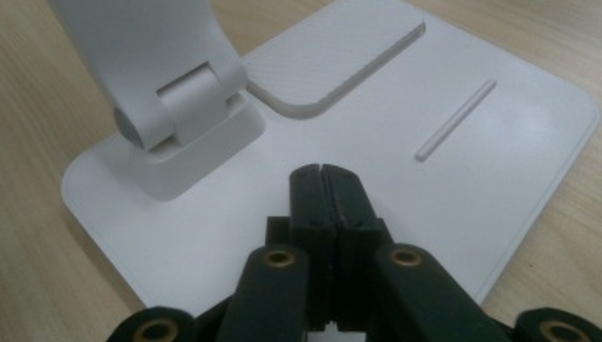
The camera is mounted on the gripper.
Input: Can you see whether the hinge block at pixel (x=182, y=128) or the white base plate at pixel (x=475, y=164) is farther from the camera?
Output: white base plate
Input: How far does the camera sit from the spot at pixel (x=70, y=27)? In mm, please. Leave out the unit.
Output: 84
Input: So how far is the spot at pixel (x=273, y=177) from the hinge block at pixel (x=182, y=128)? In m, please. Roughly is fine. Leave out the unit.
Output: 0.03
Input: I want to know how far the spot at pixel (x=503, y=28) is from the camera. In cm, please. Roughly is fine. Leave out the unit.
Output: 21
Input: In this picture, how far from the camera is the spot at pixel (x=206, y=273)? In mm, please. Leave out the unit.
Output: 103
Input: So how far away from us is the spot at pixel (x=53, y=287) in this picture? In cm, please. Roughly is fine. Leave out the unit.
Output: 12
